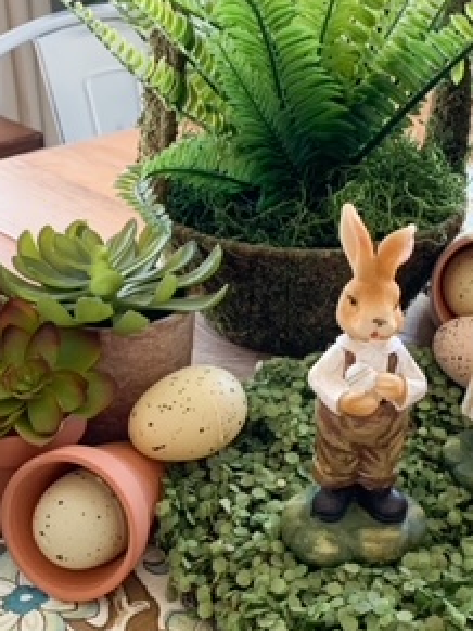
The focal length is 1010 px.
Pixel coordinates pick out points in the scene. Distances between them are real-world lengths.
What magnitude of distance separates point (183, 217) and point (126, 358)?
8.0 inches

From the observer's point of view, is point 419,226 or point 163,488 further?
point 419,226

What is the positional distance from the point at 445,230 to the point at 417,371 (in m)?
0.27

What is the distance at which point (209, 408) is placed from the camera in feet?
2.22

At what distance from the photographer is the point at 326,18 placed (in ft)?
2.51

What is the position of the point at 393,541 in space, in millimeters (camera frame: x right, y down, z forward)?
(95, 135, 608)

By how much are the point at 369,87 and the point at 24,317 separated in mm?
324

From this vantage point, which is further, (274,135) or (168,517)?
(274,135)

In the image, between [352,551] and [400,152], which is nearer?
[352,551]

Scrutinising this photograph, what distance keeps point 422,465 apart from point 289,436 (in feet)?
0.31

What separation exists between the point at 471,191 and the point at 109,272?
689 millimetres

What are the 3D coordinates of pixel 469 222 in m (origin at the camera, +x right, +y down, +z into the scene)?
(0.27, -0.11, 1.15)

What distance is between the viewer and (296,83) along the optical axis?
75 centimetres

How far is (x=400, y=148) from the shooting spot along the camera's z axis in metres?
0.83

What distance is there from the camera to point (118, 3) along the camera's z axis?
79 centimetres

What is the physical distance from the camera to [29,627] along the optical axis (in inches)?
25.1

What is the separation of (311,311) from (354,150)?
136 millimetres

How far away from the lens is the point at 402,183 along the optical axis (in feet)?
2.71

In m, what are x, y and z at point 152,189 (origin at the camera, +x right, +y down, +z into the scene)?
(-0.07, -0.10, 0.80)

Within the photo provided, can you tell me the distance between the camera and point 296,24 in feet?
2.35

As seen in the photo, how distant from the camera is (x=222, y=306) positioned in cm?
85
